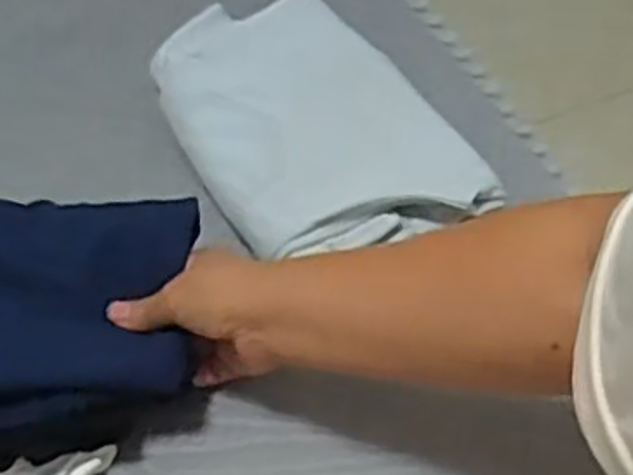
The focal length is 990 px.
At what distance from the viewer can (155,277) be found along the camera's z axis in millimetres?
608

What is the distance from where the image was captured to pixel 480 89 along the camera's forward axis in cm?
85.9

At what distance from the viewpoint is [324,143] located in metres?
0.702

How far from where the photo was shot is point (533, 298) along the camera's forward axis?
16.65 inches

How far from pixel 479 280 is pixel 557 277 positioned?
0.128 ft

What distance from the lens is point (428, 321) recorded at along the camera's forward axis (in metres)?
0.459

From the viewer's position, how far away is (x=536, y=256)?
0.428 metres

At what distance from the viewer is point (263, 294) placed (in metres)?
0.533

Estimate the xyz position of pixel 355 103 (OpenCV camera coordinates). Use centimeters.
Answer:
(2.9, -9.5, 72.3)

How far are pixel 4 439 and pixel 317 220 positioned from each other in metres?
0.244

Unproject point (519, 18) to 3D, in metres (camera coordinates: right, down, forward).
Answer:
(0.380, -0.406, 1.882)

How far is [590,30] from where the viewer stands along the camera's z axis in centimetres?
188.4

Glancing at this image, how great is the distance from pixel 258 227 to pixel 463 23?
51.44 inches

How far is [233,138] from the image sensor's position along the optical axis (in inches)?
28.64

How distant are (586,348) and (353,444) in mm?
264

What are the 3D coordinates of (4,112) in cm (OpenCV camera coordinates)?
(-25.2, -10.0, 82.6)
